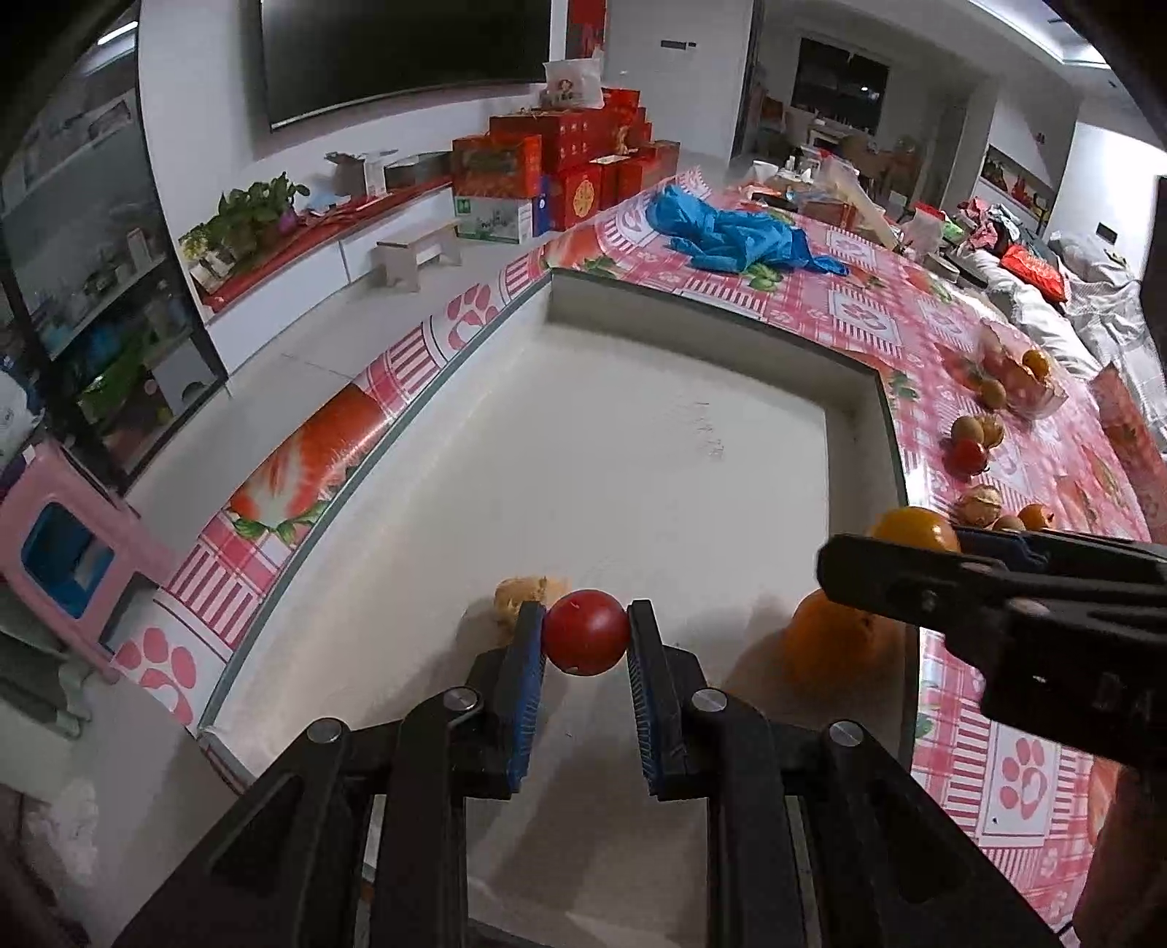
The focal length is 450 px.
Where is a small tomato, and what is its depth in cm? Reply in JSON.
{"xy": [585, 633], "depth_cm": 10.8}
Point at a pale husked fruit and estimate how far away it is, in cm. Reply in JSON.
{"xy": [520, 589], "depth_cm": 13.8}
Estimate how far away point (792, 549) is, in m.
0.181
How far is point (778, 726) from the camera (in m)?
0.073
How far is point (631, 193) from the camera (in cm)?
199.3
